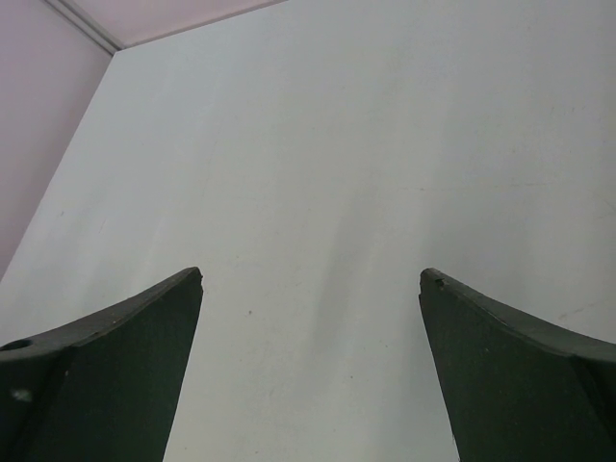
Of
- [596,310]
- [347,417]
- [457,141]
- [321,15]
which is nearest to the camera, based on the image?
[596,310]

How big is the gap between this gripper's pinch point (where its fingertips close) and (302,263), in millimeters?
223

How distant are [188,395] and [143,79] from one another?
583 mm

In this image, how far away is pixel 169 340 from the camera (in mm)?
115

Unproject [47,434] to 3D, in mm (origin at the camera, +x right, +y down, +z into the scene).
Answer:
(-47, 36, 66)

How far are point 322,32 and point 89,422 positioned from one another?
1.699ft

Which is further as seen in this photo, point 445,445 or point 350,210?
point 350,210

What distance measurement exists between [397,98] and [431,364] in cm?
26.3

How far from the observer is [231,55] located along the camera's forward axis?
1.903ft

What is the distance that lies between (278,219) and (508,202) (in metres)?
0.223

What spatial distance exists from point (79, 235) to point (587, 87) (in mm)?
681

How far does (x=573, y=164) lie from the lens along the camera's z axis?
286 millimetres

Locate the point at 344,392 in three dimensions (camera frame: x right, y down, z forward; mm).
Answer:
(26, 129, 306)

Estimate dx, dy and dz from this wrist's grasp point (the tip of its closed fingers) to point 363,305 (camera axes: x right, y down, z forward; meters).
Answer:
(0.045, 0.045, 0.176)

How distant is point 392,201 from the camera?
0.350 meters

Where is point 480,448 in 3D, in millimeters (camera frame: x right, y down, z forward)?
(43, 55, 96)

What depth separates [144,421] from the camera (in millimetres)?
99

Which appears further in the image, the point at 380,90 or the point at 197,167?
the point at 197,167

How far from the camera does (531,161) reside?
0.301m

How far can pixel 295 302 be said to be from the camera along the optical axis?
359mm

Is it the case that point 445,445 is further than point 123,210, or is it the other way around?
point 123,210

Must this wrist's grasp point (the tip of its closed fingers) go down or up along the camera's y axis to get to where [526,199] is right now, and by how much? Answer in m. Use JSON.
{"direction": "up", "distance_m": 0.044}

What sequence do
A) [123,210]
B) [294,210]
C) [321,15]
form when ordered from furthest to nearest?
[123,210] > [321,15] > [294,210]

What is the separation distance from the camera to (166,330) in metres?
0.113

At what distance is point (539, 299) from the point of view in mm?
264

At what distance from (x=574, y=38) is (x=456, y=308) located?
13.31 inches

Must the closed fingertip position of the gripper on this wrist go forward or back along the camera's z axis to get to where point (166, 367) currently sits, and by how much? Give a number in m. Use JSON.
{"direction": "back", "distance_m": 0.036}
